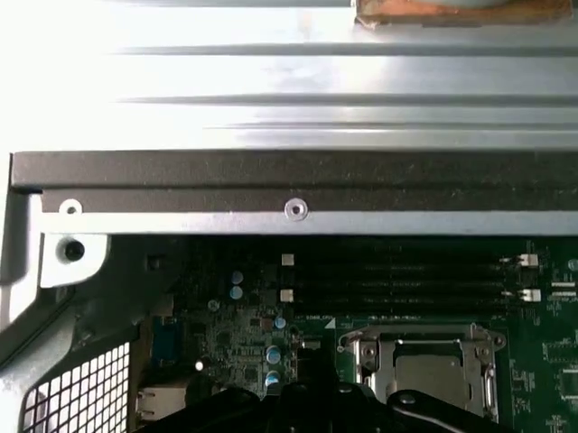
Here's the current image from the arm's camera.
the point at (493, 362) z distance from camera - 212mm.
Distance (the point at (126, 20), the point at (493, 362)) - 348mm.
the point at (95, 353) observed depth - 149mm.
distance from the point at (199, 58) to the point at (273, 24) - 61mm.
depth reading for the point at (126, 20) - 270mm.
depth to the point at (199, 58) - 266mm.
